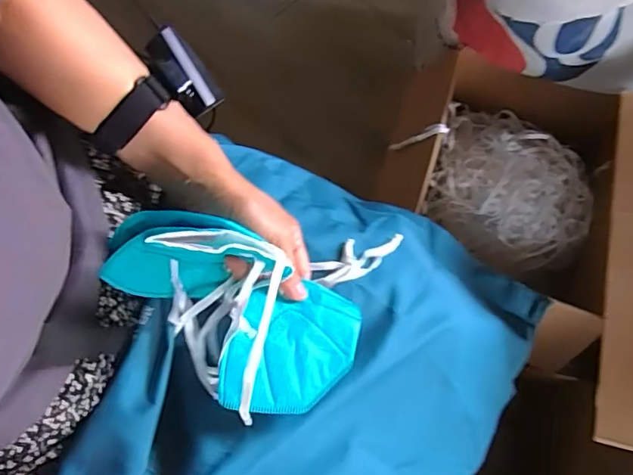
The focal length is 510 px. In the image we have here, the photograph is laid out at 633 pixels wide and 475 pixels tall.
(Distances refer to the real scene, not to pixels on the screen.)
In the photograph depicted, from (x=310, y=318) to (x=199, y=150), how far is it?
0.167 metres

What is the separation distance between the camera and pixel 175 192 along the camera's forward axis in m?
0.419

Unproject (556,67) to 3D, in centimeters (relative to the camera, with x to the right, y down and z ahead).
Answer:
(31.2, -22.1, 68.1)

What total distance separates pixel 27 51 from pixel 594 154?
0.771 metres

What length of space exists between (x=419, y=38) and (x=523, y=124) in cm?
48.6

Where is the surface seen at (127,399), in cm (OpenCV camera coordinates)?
(-15.4, 13.2, 40.9)

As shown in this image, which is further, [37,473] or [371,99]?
[371,99]

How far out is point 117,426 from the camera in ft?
1.329

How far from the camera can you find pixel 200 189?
40.6cm

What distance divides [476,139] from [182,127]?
56.6 cm

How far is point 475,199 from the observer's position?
0.763 m

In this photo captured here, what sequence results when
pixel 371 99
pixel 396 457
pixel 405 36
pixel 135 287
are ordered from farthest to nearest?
pixel 405 36 > pixel 371 99 > pixel 396 457 > pixel 135 287

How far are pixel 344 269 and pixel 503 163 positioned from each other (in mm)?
399

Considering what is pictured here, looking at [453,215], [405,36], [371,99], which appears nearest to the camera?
[453,215]

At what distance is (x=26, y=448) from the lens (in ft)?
1.283

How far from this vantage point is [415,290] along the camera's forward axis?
0.505 meters

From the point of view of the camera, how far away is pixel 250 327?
0.419 meters

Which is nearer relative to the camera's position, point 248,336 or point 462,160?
point 248,336

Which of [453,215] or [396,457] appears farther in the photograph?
[453,215]

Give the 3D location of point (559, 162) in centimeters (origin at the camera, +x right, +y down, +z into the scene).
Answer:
(37.3, -11.6, 80.5)

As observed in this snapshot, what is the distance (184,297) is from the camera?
431 mm

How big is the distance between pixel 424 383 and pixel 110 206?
12.76 inches

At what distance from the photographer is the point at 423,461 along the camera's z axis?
479 millimetres
